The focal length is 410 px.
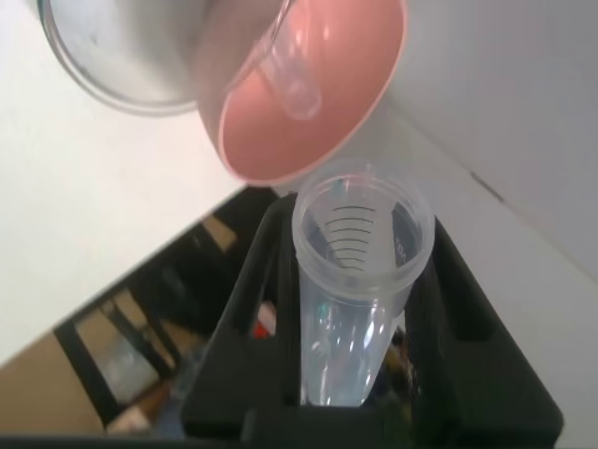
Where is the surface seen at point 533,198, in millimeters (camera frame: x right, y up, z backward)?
(218, 24, -365)

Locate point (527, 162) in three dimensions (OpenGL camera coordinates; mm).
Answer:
(200, 54, -344)

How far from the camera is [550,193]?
344mm

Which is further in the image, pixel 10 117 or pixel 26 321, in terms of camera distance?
pixel 26 321

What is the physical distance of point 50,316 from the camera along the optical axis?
358mm

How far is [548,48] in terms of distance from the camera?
0.856 feet

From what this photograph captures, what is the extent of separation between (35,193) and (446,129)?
35.7 centimetres

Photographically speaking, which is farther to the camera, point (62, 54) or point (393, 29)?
point (393, 29)

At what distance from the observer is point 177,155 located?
0.320 m

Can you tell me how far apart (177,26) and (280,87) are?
9.2 centimetres

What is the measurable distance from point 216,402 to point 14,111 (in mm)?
219

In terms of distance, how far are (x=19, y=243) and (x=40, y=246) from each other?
0.051ft

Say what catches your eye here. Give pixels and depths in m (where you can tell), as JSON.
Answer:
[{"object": "tube", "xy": [358, 243]}, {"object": "pink bowl", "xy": [335, 106], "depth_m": 0.319}]

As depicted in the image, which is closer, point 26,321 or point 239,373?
point 239,373

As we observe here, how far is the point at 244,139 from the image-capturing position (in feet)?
0.975

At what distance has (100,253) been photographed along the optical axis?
1.127 feet

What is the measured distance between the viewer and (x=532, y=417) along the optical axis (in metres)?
0.062

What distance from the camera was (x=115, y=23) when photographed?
215 mm
